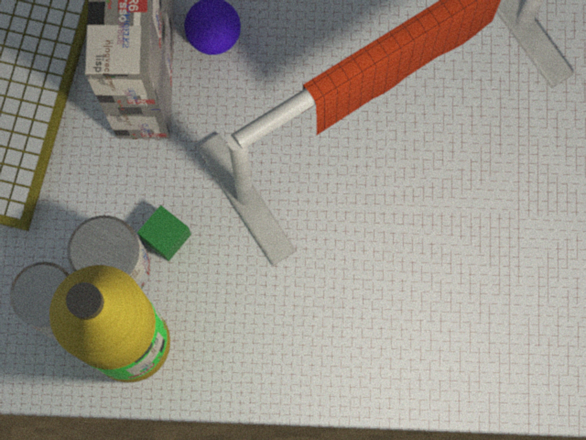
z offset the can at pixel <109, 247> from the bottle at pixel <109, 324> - 0.18 m
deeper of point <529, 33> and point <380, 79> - point <529, 33>
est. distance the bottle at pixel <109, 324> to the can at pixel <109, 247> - 0.19 m
